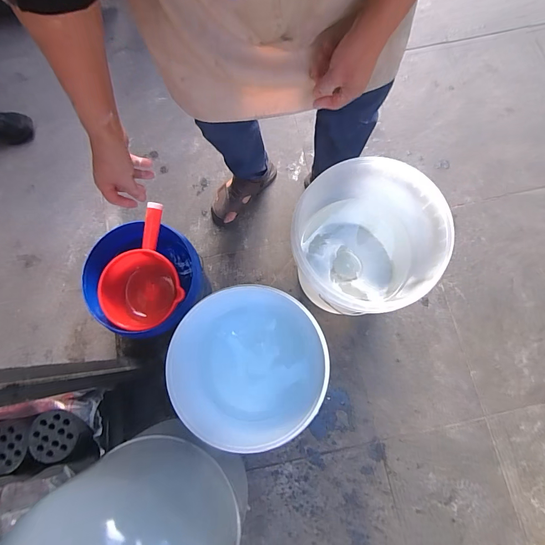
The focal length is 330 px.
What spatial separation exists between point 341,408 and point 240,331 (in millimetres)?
352

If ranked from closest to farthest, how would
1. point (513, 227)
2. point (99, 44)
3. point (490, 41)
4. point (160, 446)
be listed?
point (99, 44) < point (160, 446) < point (513, 227) < point (490, 41)

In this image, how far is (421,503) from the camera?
869 millimetres

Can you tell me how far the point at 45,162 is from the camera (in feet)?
3.565

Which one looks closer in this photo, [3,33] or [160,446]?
[160,446]

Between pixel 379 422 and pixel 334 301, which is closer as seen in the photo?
pixel 334 301

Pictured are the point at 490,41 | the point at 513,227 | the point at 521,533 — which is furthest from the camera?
the point at 490,41

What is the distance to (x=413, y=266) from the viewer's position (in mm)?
811

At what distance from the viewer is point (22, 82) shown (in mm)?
1142

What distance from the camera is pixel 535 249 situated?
1.025 metres

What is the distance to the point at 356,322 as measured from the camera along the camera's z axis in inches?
38.50

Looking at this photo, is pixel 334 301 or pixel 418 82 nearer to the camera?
pixel 334 301

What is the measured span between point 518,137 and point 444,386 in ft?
2.798

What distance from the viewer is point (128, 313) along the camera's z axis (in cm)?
76.6

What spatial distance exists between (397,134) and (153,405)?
44.65 inches

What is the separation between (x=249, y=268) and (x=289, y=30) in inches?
25.61

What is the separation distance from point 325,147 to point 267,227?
1.064 feet

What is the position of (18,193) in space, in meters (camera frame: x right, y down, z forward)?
(-0.805, -0.250, 1.058)

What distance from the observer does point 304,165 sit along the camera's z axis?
3.579ft

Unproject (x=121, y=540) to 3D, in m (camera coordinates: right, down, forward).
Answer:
(-0.210, 0.371, 0.468)

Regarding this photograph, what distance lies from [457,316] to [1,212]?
142.4 centimetres

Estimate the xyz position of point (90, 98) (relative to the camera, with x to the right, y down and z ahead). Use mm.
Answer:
(-244, -233, 445)

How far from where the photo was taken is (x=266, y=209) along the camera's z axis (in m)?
1.059
